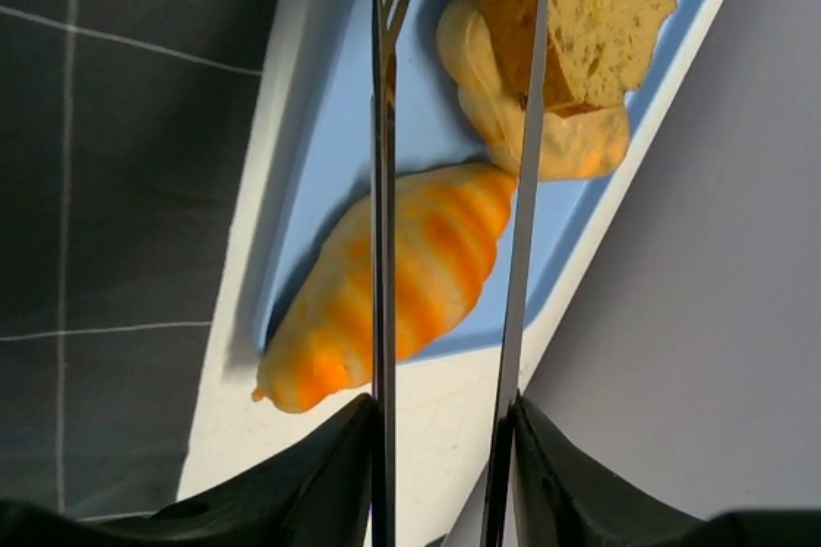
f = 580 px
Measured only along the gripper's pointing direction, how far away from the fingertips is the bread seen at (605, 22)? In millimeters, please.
The bread seen at (605, 22): 136 mm.
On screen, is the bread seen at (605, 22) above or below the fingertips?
The bread seen at (605, 22) appears above the fingertips in the picture.
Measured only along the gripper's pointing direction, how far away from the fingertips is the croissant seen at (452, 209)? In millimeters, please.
The croissant seen at (452, 209): 112 mm.
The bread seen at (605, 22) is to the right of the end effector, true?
Yep
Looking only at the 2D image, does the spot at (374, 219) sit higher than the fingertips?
Yep.
